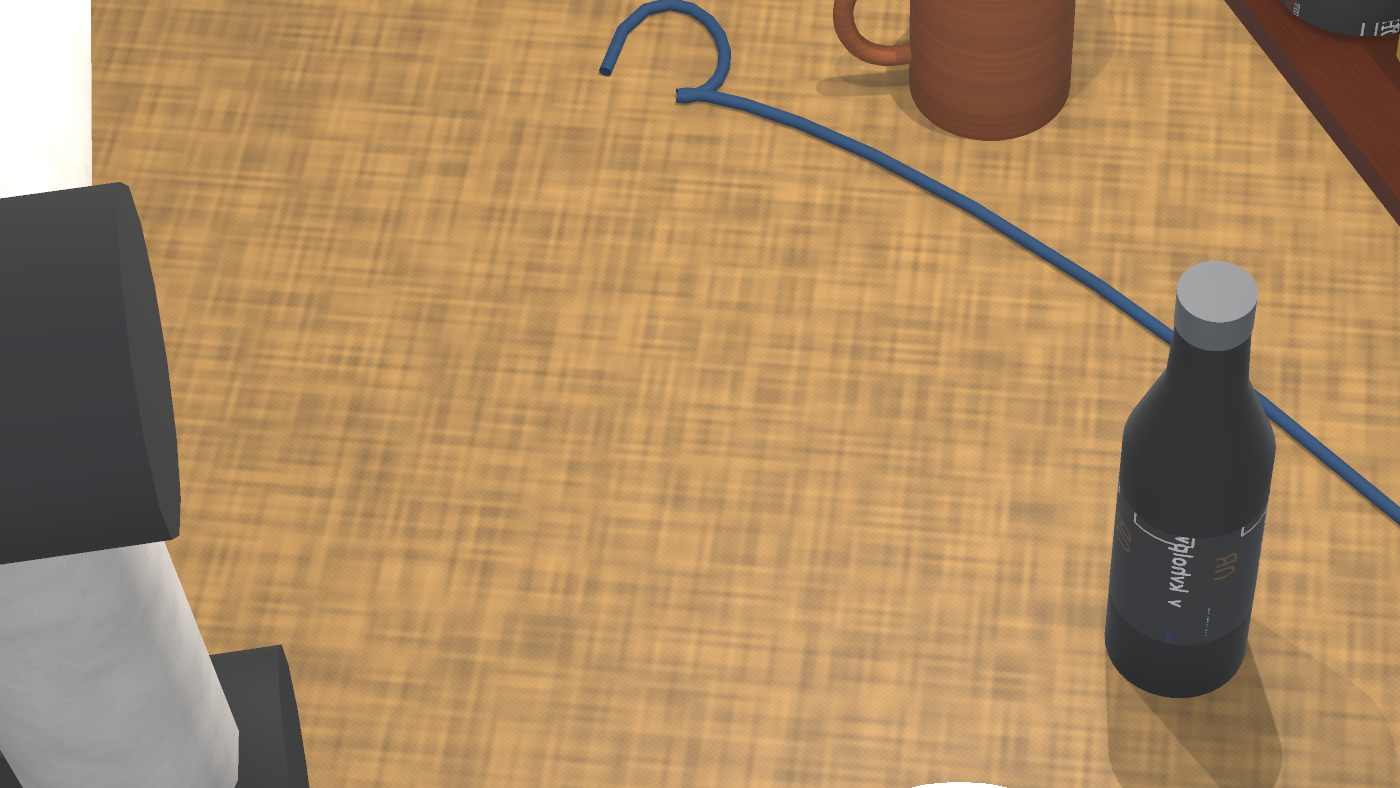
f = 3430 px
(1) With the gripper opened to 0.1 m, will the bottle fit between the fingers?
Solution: yes
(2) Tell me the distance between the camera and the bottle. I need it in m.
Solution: about 1.33 m
